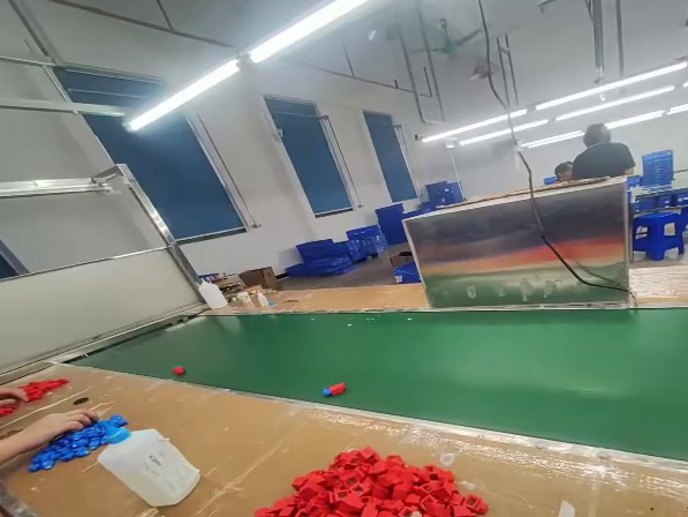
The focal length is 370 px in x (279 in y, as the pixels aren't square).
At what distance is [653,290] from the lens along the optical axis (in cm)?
90.7

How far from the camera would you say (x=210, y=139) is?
701.8cm

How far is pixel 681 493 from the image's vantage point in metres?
0.289

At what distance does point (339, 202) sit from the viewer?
860.5cm

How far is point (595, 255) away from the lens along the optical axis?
867mm

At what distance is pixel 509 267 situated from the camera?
100.3 centimetres

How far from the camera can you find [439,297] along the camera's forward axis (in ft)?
3.868

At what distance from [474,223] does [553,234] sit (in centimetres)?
21.6

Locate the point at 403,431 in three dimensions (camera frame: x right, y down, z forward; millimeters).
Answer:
(98, 392, 568)

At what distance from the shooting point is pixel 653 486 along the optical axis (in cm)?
30.8

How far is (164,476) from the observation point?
0.558m

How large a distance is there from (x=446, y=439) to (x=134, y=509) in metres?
0.567

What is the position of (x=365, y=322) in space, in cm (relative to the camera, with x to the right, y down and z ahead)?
(7.8, 30.3, 132.3)

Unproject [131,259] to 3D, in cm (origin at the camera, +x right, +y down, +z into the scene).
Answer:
(-190.5, 6.6, 391.4)

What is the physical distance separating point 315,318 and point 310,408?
33.21 inches

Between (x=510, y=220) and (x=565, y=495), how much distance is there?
0.830 metres
